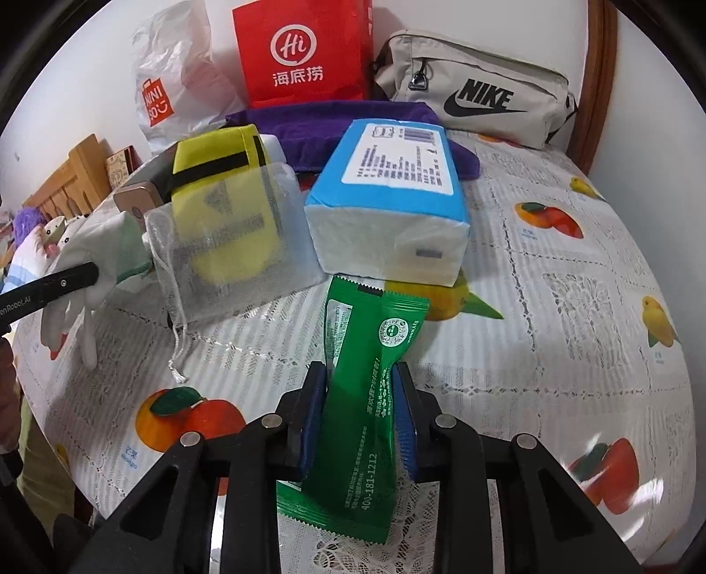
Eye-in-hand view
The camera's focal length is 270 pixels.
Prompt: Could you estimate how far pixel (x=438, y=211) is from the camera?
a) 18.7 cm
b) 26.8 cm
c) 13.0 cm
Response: c)

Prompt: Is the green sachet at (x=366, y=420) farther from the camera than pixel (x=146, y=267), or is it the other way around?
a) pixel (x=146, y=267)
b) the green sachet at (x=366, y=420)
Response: a)

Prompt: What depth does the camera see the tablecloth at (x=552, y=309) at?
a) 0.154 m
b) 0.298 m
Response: a)

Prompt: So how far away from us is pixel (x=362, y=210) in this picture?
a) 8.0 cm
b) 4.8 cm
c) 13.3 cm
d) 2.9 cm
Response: c)

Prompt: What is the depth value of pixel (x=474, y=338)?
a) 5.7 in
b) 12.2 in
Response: a)

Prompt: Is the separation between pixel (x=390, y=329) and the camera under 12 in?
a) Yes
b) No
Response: a)

